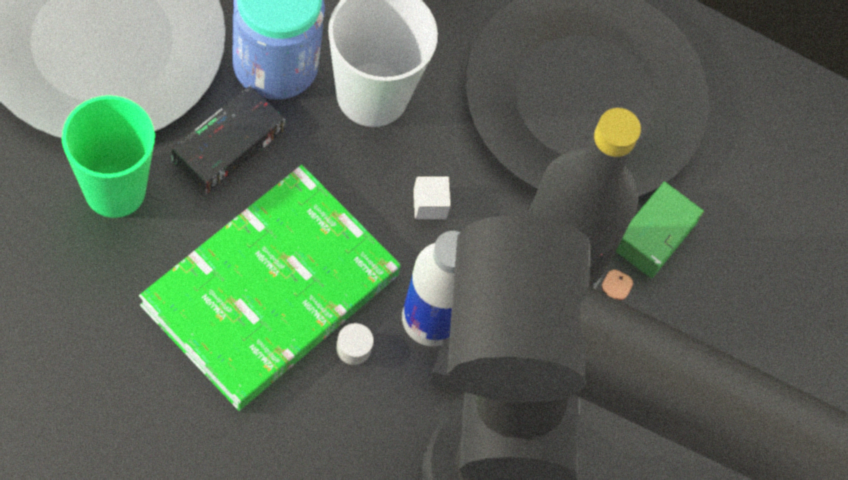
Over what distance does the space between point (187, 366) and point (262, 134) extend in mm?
212

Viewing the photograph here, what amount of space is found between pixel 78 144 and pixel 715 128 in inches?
22.26

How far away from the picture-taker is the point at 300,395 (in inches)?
58.96

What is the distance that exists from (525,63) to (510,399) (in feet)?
1.788

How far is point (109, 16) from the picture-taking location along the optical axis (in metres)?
1.611

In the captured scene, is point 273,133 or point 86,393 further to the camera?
point 273,133

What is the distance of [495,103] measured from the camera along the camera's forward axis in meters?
1.609

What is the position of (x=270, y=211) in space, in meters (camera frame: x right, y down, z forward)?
(-0.130, -0.024, 1.534)

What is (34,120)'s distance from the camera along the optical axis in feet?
5.083

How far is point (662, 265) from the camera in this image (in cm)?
157.6

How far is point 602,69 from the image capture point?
164.3 centimetres

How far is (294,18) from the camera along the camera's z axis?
1.495 meters

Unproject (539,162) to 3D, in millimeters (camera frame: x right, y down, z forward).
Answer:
(101, -68, 1591)

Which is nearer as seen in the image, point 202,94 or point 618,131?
point 618,131

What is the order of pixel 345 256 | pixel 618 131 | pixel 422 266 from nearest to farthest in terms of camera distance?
pixel 618 131, pixel 422 266, pixel 345 256

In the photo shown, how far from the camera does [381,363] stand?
1.516 m

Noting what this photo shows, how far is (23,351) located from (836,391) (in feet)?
2.243
